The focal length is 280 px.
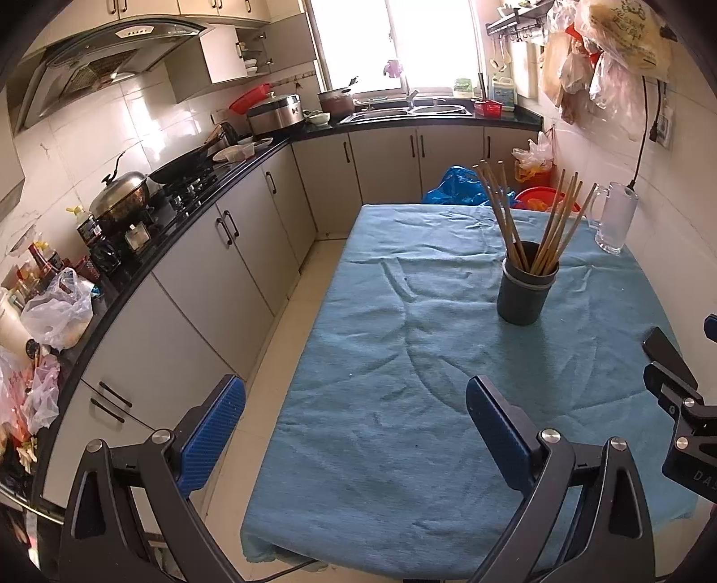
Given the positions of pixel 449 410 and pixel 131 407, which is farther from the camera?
pixel 131 407

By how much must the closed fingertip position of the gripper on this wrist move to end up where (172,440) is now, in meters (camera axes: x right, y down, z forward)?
(-0.059, 0.011, -0.065)

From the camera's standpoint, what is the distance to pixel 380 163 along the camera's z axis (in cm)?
141.8

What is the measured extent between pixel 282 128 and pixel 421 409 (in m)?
1.573

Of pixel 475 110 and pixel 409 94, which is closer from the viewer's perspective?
pixel 475 110

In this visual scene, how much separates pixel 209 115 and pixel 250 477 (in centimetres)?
203.3

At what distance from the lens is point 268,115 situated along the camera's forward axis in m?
1.254

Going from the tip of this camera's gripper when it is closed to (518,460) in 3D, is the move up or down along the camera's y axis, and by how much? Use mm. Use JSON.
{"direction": "down", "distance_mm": 17}

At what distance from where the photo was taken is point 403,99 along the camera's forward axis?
1480mm

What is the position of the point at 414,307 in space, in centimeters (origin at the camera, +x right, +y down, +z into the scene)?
(8.9, 1.4, 42.2)

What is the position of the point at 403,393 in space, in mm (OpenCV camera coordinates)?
(59, 119, 329)

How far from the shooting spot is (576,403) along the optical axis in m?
0.257

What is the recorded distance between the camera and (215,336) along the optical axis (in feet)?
3.139

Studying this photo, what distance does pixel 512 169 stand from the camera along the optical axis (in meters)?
1.234

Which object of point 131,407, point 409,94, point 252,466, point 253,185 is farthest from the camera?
point 409,94

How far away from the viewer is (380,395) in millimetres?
331

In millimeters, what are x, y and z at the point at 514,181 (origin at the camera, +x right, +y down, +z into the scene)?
(897, -666, 1281)

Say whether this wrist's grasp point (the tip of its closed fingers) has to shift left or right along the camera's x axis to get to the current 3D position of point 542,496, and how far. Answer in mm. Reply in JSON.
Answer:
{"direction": "right", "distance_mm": 47}

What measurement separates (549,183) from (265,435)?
1.760 meters

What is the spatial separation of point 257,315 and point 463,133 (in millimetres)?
1392

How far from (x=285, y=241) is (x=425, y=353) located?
4.191 ft

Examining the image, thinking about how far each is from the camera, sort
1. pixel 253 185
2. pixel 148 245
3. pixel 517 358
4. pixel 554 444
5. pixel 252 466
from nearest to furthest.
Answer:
1. pixel 554 444
2. pixel 517 358
3. pixel 148 245
4. pixel 252 466
5. pixel 253 185

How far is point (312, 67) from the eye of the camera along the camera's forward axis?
1416mm

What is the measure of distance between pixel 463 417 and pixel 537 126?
1511 millimetres

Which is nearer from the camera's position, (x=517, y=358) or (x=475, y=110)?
(x=517, y=358)

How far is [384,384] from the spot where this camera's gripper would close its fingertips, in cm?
22.7

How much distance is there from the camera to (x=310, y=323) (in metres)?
1.399
